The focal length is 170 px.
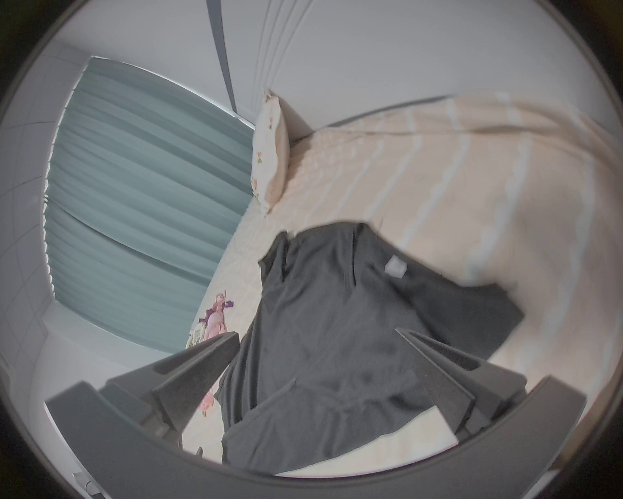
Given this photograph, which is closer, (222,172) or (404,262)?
(404,262)

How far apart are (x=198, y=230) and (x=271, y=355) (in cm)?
156.1

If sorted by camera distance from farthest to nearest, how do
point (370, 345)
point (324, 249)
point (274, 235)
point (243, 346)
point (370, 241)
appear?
point (274, 235), point (243, 346), point (324, 249), point (370, 241), point (370, 345)

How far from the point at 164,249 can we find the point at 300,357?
182.0cm

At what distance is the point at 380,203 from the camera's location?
0.729 ft

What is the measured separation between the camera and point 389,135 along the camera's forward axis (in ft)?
0.822

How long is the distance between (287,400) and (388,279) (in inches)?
8.28

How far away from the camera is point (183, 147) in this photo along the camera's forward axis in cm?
105.8

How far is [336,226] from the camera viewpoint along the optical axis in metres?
0.254

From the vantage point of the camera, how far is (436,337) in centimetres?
9.7

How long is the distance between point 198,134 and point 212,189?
1.609 ft

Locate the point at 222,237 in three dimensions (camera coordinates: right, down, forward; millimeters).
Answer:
(-870, -117, 1533)

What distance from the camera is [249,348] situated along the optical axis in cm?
30.1

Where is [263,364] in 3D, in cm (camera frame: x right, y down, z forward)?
(-8.6, 21.1, 26.5)

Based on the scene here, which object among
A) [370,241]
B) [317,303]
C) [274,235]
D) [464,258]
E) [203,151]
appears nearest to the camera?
[464,258]

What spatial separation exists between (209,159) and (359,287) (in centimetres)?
159.0

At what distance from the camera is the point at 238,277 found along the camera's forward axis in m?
0.605

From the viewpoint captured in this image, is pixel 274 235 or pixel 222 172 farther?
pixel 222 172

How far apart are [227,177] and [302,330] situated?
59.71 inches

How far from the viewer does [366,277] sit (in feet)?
0.588

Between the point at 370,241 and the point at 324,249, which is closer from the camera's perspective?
the point at 370,241

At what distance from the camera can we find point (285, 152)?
1.823ft

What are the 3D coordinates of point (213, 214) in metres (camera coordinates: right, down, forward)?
(-0.902, -0.325, 1.403)
